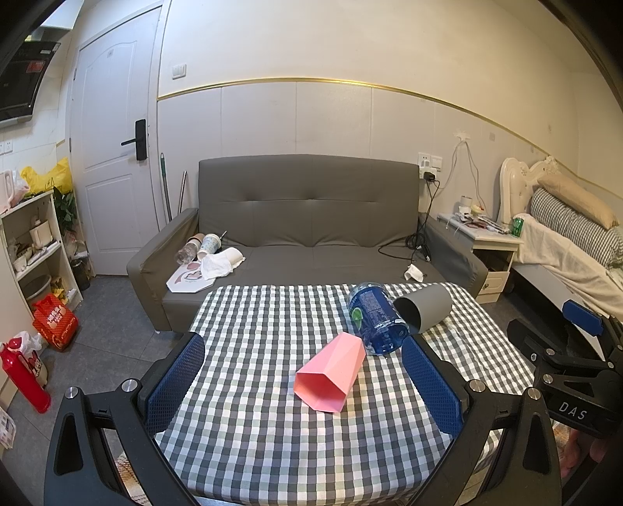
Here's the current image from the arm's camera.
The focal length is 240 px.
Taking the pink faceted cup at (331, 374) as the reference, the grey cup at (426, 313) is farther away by 10.3 cm.
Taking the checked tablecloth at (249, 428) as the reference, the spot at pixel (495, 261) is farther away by 101.2 cm.
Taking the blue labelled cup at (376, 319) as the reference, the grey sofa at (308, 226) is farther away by 87.0 cm.
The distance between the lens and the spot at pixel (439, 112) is 102.5 cm.
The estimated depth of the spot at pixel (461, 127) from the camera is 105.5 cm.
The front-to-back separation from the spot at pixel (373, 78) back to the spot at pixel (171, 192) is 25.7 cm.
